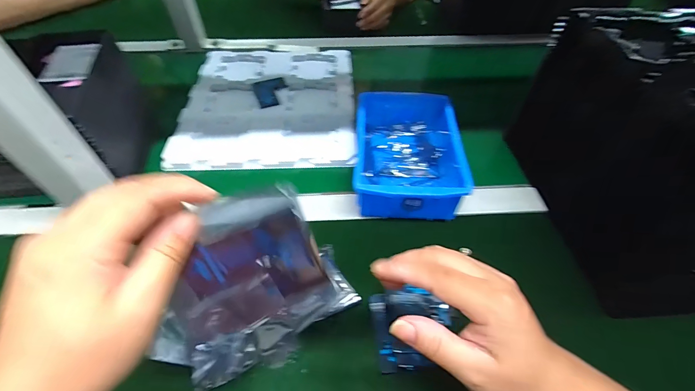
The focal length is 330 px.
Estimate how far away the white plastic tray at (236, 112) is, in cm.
57.0
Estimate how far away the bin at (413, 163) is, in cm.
44.8
